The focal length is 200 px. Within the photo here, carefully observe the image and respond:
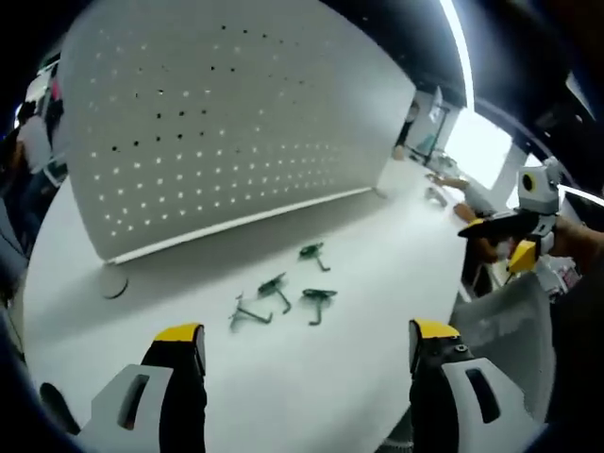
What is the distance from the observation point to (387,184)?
0.708 metres

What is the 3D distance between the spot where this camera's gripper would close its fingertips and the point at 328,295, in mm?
134

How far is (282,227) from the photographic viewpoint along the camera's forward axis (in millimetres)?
341

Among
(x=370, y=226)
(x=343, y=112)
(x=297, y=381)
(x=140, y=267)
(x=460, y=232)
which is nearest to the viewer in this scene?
(x=297, y=381)

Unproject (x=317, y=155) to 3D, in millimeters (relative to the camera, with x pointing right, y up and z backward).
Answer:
(23, 137, -346)

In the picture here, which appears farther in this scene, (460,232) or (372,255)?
(372,255)

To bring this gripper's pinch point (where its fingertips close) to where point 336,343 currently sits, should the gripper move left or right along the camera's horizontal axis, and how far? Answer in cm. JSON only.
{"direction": "right", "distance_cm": 3.9}

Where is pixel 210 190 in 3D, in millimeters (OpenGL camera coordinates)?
(-125, 54, -244)

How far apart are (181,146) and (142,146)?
1.86 inches

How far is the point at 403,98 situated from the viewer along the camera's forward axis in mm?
409

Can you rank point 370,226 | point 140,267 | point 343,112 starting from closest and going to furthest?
point 140,267 → point 343,112 → point 370,226

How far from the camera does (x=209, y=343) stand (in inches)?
6.45

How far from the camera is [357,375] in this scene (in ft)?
0.570

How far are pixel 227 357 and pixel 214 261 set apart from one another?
0.129 m

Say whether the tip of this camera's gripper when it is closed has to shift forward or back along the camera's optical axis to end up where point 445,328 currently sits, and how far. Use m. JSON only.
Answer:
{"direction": "back", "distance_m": 0.048}

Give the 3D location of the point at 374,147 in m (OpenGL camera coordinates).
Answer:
(0.179, 0.215, -0.467)

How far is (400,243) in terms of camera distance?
40.7 centimetres

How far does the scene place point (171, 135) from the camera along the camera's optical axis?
161 millimetres

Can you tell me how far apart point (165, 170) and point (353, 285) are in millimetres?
291

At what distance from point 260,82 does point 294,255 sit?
244 mm

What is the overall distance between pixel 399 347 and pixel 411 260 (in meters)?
0.205

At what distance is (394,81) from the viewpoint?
33.9 centimetres

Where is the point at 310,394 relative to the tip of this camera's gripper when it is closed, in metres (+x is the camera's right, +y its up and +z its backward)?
(0.008, -0.111, -0.024)

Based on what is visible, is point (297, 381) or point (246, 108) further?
point (246, 108)

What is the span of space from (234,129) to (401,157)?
1581mm

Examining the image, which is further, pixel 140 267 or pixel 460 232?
pixel 460 232

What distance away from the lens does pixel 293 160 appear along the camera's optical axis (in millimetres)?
316
